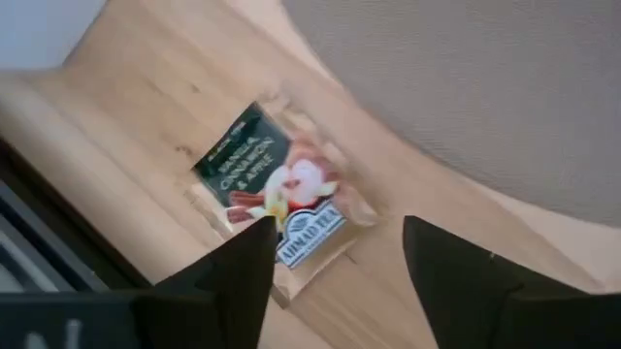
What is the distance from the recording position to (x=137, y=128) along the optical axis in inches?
6.12

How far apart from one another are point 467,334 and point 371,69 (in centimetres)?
10.3

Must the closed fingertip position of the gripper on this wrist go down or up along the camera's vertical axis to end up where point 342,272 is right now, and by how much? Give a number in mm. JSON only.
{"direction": "down", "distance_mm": 22}

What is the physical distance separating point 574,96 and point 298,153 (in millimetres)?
110

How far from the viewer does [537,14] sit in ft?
0.394

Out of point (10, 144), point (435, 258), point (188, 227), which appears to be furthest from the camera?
point (10, 144)

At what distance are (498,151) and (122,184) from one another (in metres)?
0.173

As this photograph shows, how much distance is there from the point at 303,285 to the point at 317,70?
9.5cm

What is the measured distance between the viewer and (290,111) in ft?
0.460

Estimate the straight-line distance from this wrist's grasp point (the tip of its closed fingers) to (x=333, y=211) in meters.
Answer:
0.027

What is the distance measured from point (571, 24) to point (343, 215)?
0.114 meters

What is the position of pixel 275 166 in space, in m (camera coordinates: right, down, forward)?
(-0.017, -0.005, 0.141)

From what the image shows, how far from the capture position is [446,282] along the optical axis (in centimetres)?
7.9

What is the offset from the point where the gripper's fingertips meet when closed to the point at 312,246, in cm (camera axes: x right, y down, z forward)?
(-1.0, 1.1, 2.9)

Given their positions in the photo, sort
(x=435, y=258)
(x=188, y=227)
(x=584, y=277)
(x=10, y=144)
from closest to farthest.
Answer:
(x=435, y=258) < (x=584, y=277) < (x=188, y=227) < (x=10, y=144)

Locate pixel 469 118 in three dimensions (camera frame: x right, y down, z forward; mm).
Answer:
(62, -23, 124)

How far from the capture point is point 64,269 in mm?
150

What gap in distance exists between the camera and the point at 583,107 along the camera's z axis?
11.7 cm

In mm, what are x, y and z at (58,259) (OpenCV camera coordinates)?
(-124, 40, 152)

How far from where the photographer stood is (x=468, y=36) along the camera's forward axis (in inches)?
4.92

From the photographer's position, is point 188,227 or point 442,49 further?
point 188,227

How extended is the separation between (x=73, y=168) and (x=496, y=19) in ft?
0.691

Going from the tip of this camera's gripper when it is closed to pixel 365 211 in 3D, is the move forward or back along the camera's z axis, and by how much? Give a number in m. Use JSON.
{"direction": "forward", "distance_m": 0.024}

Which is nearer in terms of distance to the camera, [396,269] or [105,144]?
[396,269]

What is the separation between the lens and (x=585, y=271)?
11.8 cm

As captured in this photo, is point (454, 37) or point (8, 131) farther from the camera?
point (8, 131)

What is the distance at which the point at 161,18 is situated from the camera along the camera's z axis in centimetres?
15.2
